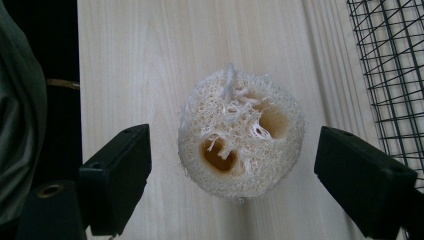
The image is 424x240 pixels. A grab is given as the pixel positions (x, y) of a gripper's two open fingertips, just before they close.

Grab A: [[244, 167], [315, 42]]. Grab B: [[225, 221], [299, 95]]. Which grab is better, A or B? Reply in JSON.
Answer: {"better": "B", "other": "finger_hits_object"}

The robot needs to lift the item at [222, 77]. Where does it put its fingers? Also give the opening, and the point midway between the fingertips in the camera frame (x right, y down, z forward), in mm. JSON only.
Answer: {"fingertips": [[183, 91], [296, 185]], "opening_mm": 81, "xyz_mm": [14, 9, 122]}

